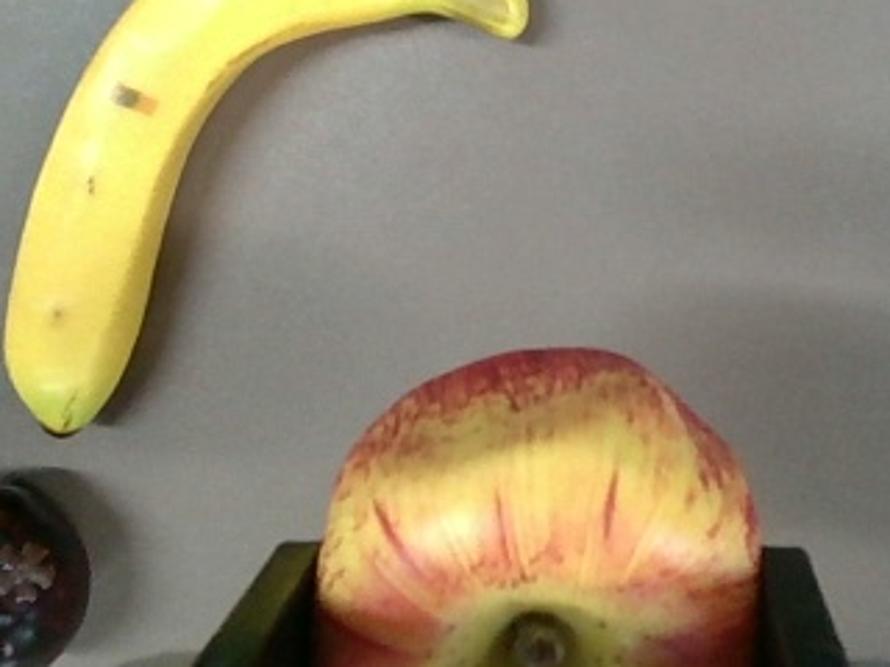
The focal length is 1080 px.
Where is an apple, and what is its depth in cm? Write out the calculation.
Location: (538, 543)
Edges: (318, 612), (755, 612)
Apparent size = 755 - 318 = 437 px
True size ≈ 5.8 cm
Depth = focal length * true size / apparent size = 1080 * 5.8 / 437 = 14.3 cm
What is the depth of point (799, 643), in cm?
12.9
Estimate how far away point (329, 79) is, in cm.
32.9
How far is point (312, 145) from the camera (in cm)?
33.1
